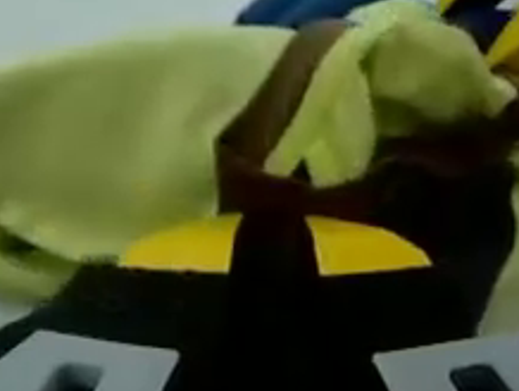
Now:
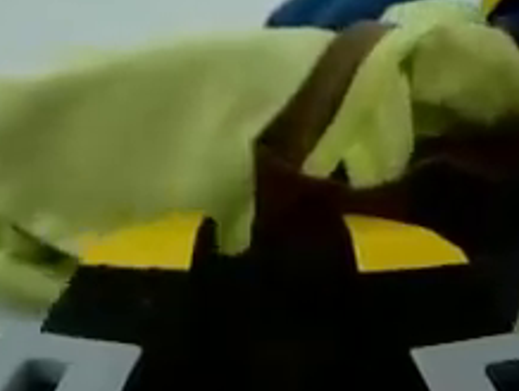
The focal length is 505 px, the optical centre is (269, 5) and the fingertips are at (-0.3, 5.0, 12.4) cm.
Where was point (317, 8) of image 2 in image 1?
[287, 7]
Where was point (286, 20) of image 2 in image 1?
[255, 18]
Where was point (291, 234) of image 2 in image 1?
[252, 234]
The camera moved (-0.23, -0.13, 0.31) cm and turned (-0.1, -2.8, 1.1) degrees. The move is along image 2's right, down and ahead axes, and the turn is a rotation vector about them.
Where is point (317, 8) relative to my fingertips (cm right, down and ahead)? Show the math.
Same point in image 1: (287, 7)
Lens distortion: small
With the camera's turn undone = (287, 7) rotated by (0.1, 2.8, -1.1) degrees = (312, 6)
Parallax in x = 312 - 317 = -5 px, too small to triangulate
Depth: about 21.0 cm
Right of the camera = (x - centre x) * depth / focal length = (317 - 269) * 21.0 / 505 = 2.0 cm
Down from the camera = (y - centre y) * depth / focal length = (8 - 5) * 21.0 / 505 = 0.1 cm
Offset = (right, down, depth) - fingertips = (2.0, 0.1, 21.0) - (-0.3, 5.0, 12.4) = (2.3, -4.9, 8.6) cm
If I closed now, would that point be between the fingertips? no
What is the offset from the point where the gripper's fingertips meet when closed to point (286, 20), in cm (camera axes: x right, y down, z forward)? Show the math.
Same point in image 1: (255, 18)
Lens distortion: small
With the camera's turn undone = (255, 18) rotated by (0.1, 2.8, -1.1) degrees = (280, 17)
Parallax in x = 280 - 286 = -6 px, too small to triangulate
Depth: about 20.6 cm
Right of the camera = (x - centre x) * depth / focal length = (286 - 269) * 20.6 / 505 = 0.7 cm
Down from the camera = (y - centre y) * depth / focal length = (20 - 5) * 20.6 / 505 = 0.6 cm
Offset = (right, down, depth) - fingertips = (0.7, 0.6, 20.6) - (-0.3, 5.0, 12.4) = (1.0, -4.4, 8.2) cm
If I closed now, would that point be between the fingertips? no
